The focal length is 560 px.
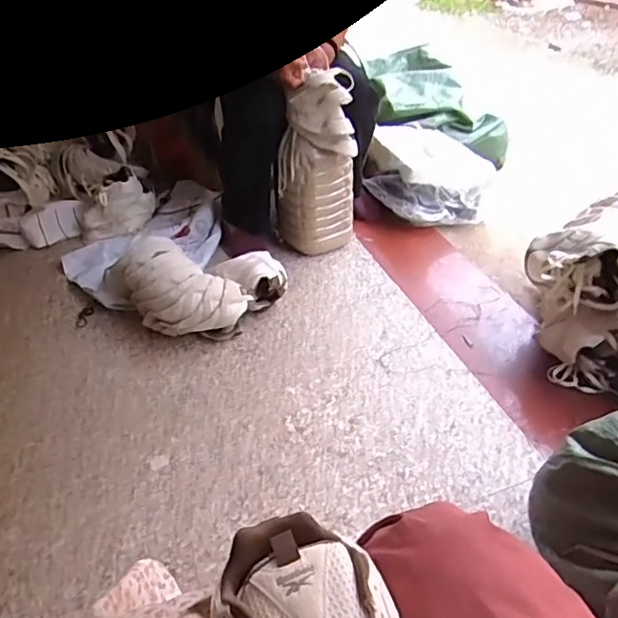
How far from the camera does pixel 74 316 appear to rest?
136.6cm

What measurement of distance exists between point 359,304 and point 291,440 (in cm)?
42.9

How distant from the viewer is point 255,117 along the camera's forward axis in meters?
1.402

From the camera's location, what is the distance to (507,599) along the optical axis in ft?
1.206

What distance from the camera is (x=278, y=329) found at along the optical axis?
1.277 m

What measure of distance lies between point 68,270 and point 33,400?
1.498 ft

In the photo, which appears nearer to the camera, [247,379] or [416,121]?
[247,379]

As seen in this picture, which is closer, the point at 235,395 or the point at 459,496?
the point at 459,496

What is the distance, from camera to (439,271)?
1423 mm

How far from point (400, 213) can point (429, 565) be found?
1.249m

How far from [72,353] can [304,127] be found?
2.413ft

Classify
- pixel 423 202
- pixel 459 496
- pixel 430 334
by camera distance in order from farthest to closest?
pixel 423 202 > pixel 430 334 > pixel 459 496

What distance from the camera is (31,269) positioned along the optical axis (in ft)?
5.112

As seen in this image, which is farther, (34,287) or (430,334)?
(34,287)

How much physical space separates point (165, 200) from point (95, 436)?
3.160ft

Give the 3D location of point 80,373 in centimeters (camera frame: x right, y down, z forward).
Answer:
(-49.0, 13.9, 119.9)

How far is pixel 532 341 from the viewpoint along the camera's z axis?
1152mm

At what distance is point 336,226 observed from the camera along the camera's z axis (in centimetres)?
148.9

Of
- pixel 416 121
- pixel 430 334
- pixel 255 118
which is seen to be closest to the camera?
pixel 430 334

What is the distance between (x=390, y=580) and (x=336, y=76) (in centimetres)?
118.1

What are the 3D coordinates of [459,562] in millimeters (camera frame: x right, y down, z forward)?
(103, 173, 381)

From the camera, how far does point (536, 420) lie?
1048 mm

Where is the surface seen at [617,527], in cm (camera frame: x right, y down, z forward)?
(36.1, 25.6, 65.2)
